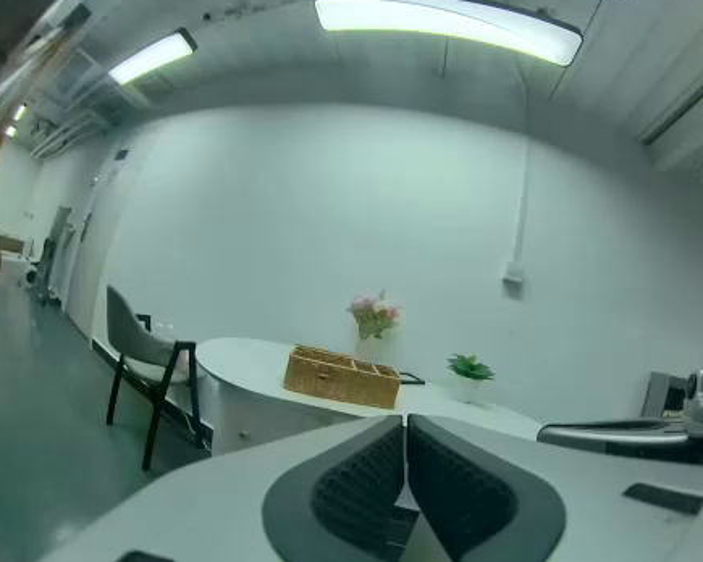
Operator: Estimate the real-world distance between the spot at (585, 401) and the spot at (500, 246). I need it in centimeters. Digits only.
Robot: 95.1
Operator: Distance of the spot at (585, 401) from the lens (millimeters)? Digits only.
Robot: 798
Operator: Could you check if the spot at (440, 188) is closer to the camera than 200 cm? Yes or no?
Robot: yes
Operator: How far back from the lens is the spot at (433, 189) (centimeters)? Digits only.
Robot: 119.6
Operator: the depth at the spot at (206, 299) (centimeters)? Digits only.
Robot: 145.7
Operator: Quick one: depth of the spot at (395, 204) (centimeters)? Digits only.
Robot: 123.4
